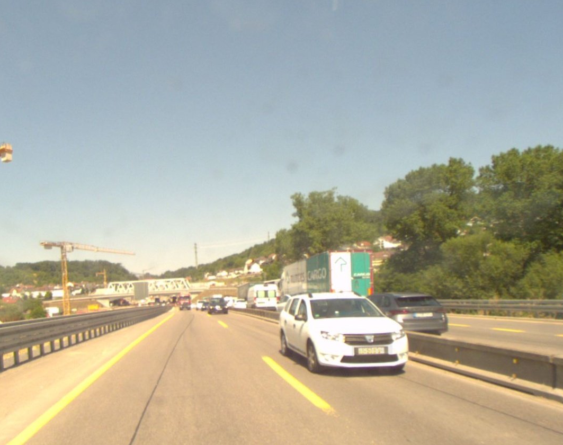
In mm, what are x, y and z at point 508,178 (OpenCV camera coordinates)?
(34543, -6050, 88067)

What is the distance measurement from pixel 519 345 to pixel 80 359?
1191 cm

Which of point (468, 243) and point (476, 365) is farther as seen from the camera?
point (468, 243)

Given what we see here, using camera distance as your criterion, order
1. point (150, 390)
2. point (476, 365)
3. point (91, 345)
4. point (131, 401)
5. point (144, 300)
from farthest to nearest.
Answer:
point (144, 300), point (91, 345), point (476, 365), point (150, 390), point (131, 401)

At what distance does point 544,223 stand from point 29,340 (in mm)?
86098

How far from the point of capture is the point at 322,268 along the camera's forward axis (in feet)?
103

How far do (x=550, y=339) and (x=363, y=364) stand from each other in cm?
736

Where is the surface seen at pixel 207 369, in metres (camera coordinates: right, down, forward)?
(-1.65, 3.17, 9.97)

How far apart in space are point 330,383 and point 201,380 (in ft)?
7.64

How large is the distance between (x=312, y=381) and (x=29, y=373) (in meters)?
6.57

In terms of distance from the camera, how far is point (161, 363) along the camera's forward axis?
11280mm

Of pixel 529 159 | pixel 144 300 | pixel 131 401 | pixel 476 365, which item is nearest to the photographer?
pixel 131 401

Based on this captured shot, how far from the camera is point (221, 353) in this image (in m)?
12.7

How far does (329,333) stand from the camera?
33.5ft

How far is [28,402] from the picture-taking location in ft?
22.6

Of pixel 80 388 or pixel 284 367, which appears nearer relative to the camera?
pixel 80 388

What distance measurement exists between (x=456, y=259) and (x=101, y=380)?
3097 inches

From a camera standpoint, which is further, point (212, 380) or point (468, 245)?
point (468, 245)

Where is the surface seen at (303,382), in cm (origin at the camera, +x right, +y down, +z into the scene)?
(32, 283, 842)

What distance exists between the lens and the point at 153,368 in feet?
34.5

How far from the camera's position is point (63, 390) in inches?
313

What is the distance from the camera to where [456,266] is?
272 feet

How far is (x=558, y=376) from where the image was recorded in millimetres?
6757
